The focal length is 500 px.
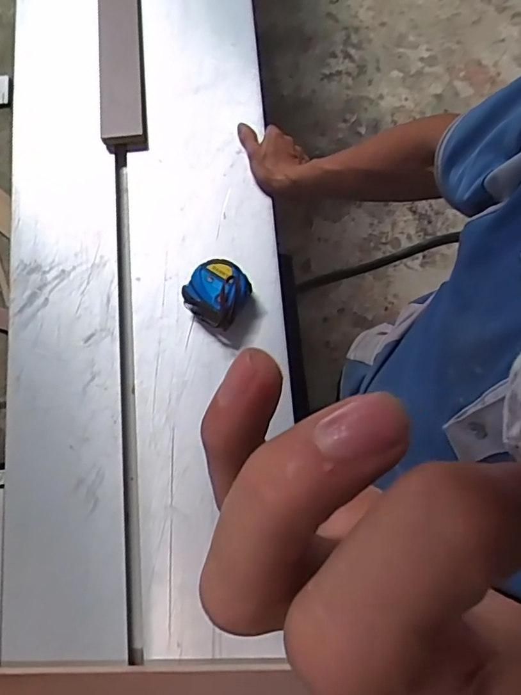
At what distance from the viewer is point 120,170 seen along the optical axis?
0.739 metres

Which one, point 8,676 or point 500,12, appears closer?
point 8,676

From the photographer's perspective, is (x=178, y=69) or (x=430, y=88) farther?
(x=430, y=88)

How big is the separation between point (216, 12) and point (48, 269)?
488 mm

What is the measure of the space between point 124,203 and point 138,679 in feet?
2.029

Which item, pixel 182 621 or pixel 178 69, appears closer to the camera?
pixel 182 621

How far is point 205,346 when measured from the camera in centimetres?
66.8

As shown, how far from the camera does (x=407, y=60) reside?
158.7 cm

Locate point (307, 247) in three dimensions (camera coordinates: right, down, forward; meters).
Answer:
(0.148, -0.316, 1.576)

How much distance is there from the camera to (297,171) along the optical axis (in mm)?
658

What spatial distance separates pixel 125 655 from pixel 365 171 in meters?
0.632

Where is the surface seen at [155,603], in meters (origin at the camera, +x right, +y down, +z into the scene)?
(-0.129, 0.313, 0.611)

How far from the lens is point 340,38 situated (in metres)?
1.636

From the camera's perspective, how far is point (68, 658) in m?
0.586

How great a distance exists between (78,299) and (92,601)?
1.270ft

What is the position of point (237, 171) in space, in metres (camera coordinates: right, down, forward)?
(-0.033, -0.253, 0.719)

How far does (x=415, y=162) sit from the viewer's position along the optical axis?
1.696 feet

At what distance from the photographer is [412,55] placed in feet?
5.199

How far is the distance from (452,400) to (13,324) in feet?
1.910

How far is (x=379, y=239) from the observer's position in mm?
1511

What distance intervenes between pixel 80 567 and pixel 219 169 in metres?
0.563

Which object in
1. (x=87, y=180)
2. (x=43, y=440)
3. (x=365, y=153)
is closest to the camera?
(x=365, y=153)

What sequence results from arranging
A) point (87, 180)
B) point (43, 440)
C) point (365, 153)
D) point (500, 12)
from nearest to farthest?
point (365, 153)
point (43, 440)
point (87, 180)
point (500, 12)
